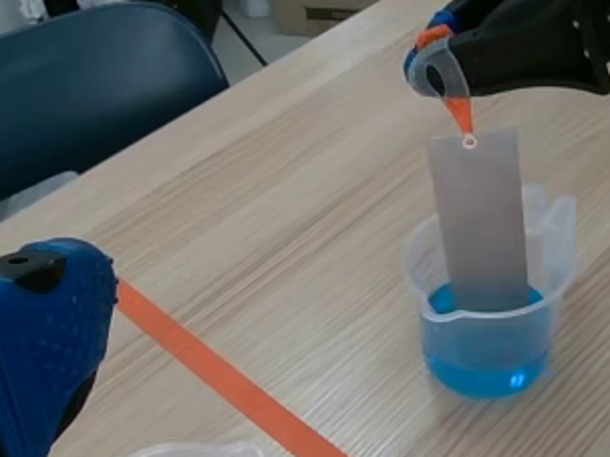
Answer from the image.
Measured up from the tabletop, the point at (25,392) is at thirty-one centimetres.
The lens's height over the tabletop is thirty-eight centimetres.
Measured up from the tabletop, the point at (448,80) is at twenty centimetres.
